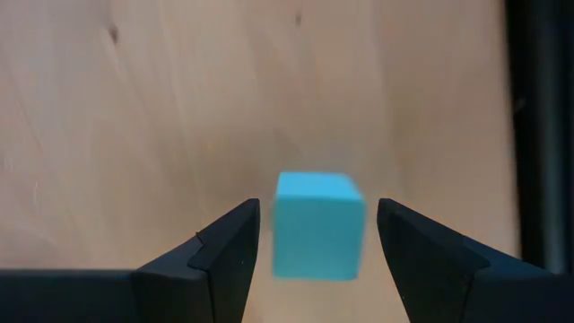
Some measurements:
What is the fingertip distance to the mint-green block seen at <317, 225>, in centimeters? 1.3
